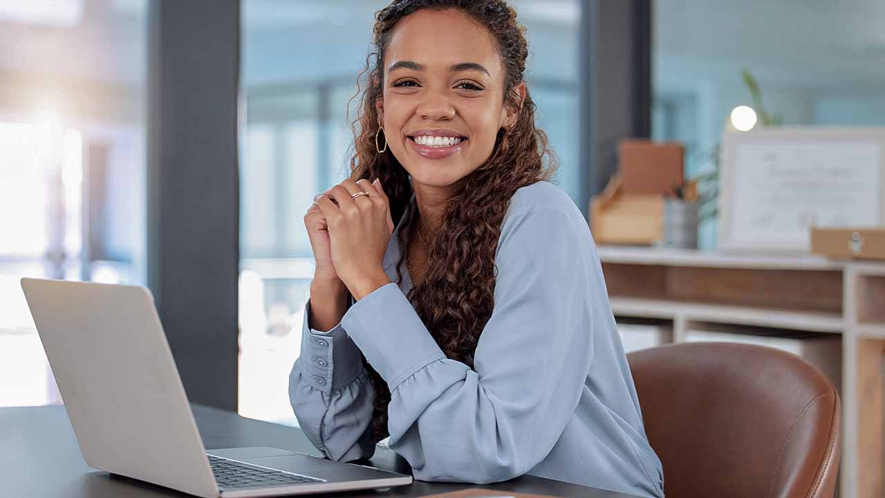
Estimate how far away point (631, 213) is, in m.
2.980
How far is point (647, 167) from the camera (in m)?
2.998
